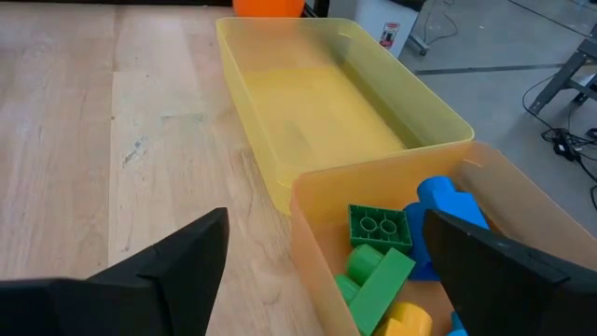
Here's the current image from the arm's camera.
From this vantage point, how far off is the point at [387, 196]? 10.4 in
The point at [330, 154] is how far from the camera? 12.5 in
Estimate how far from the lens the point at [581, 50] is. 74.0 in
Tell me the distance from the viewpoint to the point at [562, 34]. 140.8 in
Give the 3D distance separating the point at [387, 196] and the point at [562, 34]. 189.0 in
What's the straight distance from the point at [265, 259] over to the point at [581, 50]? 101.3 in
